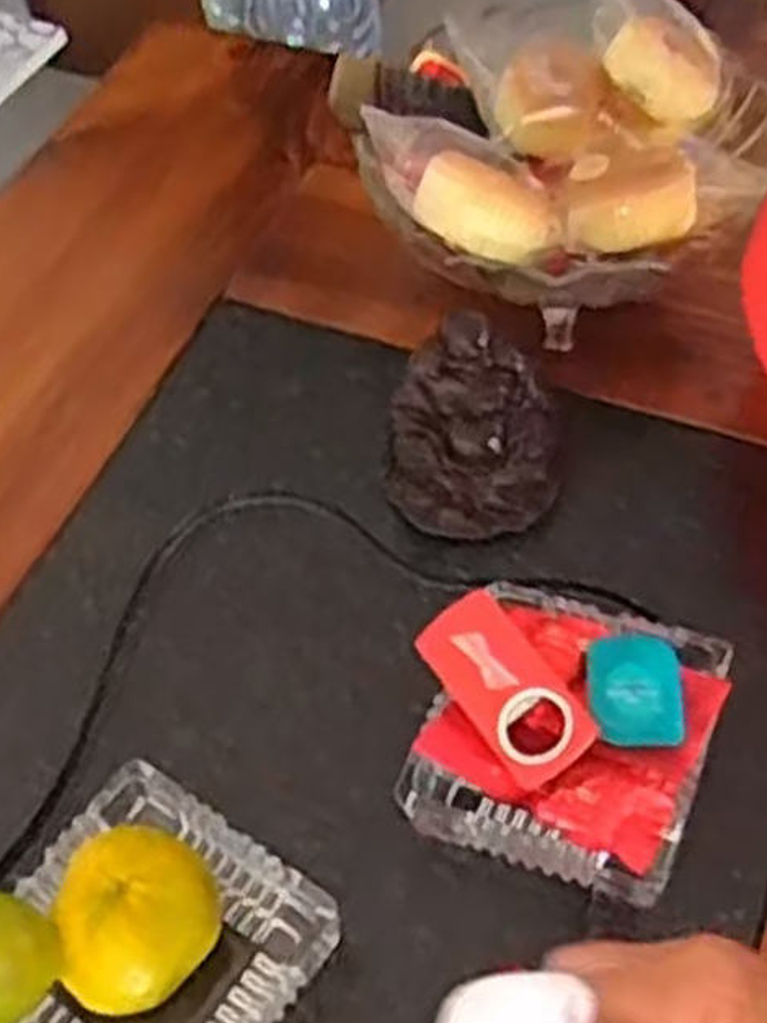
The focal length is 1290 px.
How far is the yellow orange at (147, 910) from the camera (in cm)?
52.7
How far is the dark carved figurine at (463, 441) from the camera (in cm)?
64.3
